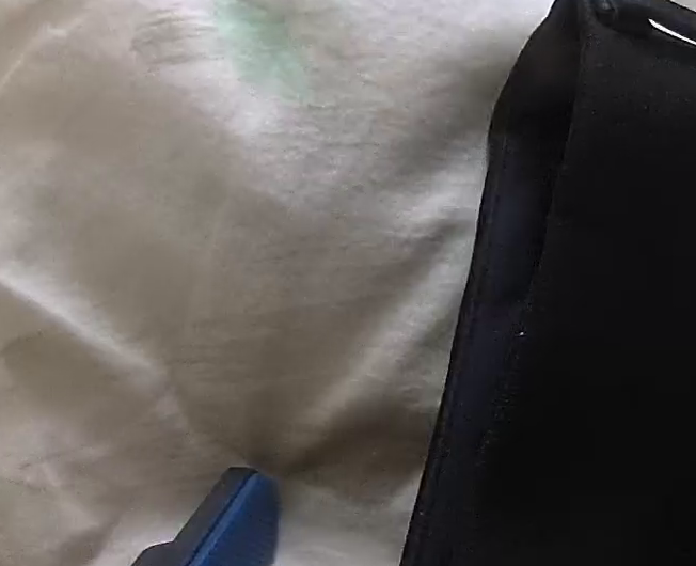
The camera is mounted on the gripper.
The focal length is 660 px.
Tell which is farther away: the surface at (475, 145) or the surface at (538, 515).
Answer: surface at (475, 145)
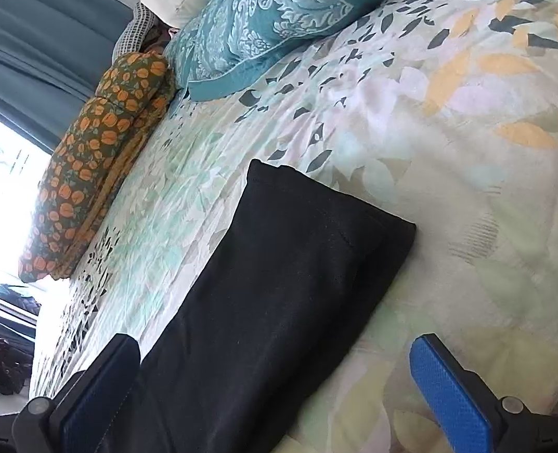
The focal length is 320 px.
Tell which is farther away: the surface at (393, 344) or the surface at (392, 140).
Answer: surface at (392, 140)
